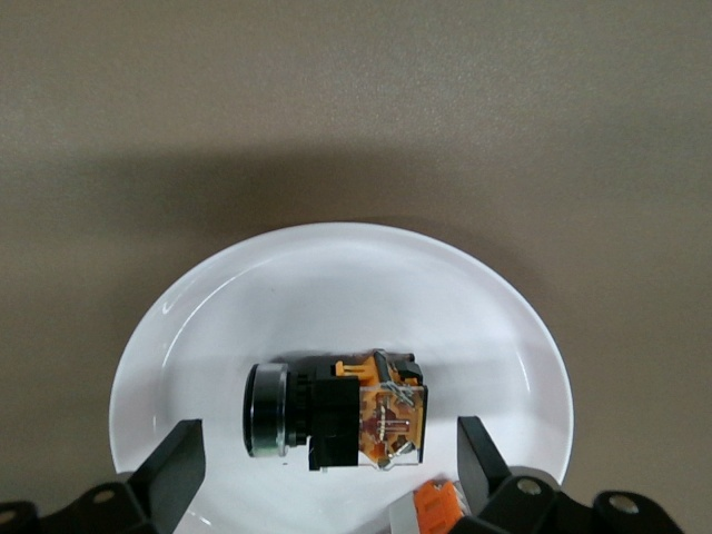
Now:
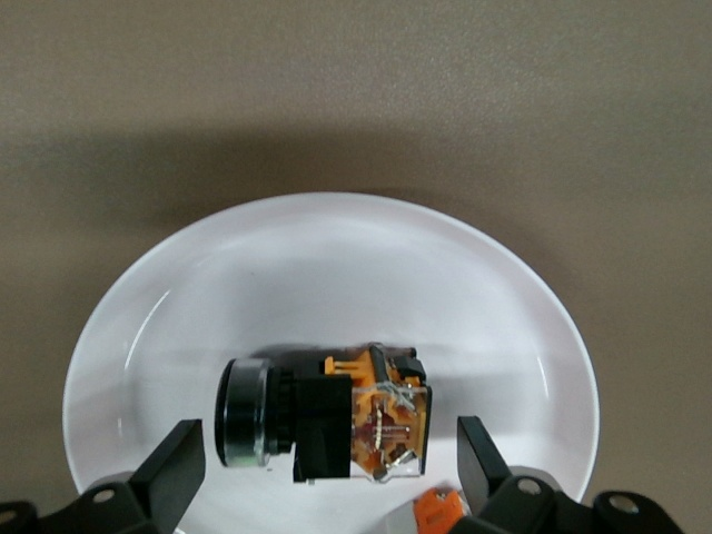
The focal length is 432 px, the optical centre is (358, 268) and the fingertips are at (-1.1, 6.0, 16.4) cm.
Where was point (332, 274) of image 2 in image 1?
[341, 290]
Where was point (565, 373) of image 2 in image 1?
[543, 374]
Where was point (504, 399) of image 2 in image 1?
[492, 397]
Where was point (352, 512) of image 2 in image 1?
[359, 501]
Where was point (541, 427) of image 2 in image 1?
[524, 422]
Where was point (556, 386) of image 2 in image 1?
[537, 387]
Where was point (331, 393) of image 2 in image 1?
[342, 392]
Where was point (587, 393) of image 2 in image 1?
[563, 393]
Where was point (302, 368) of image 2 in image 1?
[316, 371]
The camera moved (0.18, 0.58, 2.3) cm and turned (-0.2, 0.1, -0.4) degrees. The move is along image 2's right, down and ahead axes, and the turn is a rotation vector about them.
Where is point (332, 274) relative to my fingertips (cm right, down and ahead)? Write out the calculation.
Same point in image 1: (341, 290)
Lens distortion: small
With the camera's turn undone = (341, 290) rotated by (0.2, -0.1, 0.4) degrees = (340, 288)
Parallax in y = 288 − 274 = 14 px
Pixels from centre = 288 − 268 = 20 px
Depth = (focal length × move down − pixels from centre × move ahead) ÷ parallax = (432 × 0.58 − 20 × 2.3) ÷ 14 = (250.56 − 46) ÷ 14 = 204.56 ÷ 14 = 14.6 cm
Right of the camera = (x − centre x) × depth ÷ focal length = (332 − 358) × 14.6 ÷ 432 = -0.9 cm
Down from the camera = (y − centre y) × depth ÷ focal length = (274 − 268) × 14.6 ÷ 432 = 0.2 cm
From the fingertips = (right, down, depth) − fingertips = (-0.9, 0.2, 14.6) − (-1.1, 6.0, 16.4) = (0.2, -5.8, -1.8) cm
Between the fingers? no
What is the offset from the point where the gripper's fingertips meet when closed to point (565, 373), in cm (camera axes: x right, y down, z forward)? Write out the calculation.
Same point in image 1: (543, 374)
Lens distortion: small
With the camera's turn undone = (543, 374) rotated by (0.2, -0.1, 0.4) degrees = (541, 374)
Parallax in x = 541 − 565 = -24 px
Pixels from centre = 541 − 358 = 183 px
Depth = (focal length × move right − pixels from centre × move ahead) ÷ parallax = (432 × 0.18 − 183 × 2.3) ÷ (-24) = (77.76 − 420.9) ÷ (-24) = -343.14 ÷ (-24) = 14.3 cm
Right of the camera = (x − centre x) × depth ÷ focal length = (565 − 358) × 14.3 ÷ 432 = 6.9 cm
Down from the camera = (y − centre y) × depth ÷ focal length = (373 − 268) × 14.3 ÷ 432 = 3.5 cm
From the fingertips = (right, down, depth) − fingertips = (6.9, 3.5, 14.3) − (-1.1, 6.0, 16.4) = (8.0, -2.5, -2.1) cm
Between the fingers? no
